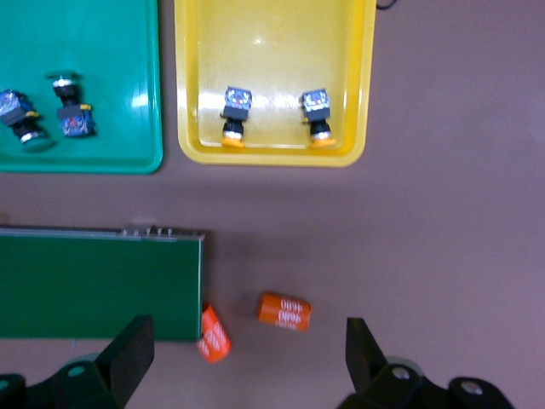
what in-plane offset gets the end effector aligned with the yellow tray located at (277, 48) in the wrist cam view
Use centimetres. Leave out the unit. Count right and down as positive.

+1.8, -24.7

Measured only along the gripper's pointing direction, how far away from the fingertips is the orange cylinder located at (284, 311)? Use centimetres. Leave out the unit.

33.0

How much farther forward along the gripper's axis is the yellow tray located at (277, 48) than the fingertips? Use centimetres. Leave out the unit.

33.5

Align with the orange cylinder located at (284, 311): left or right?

right

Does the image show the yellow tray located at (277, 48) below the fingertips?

no

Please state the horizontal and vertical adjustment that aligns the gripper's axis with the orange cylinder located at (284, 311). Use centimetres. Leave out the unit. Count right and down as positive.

+3.0, +14.2

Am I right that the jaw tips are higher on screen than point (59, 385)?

yes

